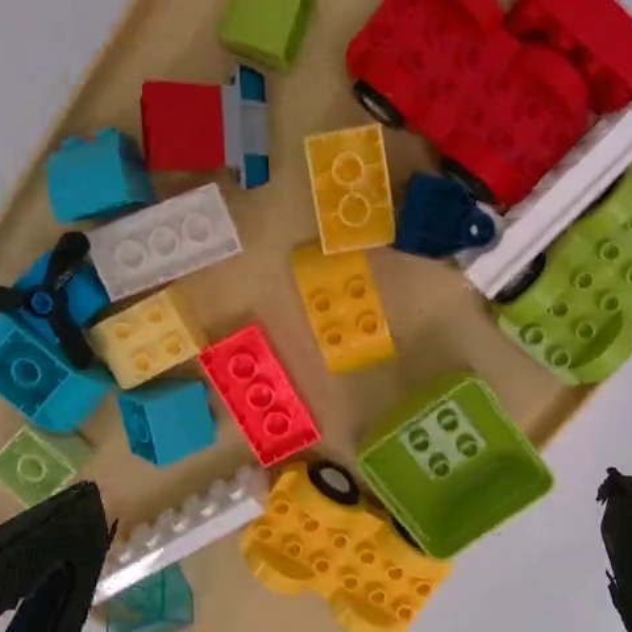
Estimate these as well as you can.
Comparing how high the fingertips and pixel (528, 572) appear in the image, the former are higher.
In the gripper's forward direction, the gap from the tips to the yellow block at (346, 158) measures 0.15 m.
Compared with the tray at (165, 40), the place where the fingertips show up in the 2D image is lower.
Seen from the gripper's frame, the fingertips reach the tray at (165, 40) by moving 0.08 m to the left, 0.08 m up and 0.18 m forward.
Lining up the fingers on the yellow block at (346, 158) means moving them 0.00 m to the left and 0.04 m up.
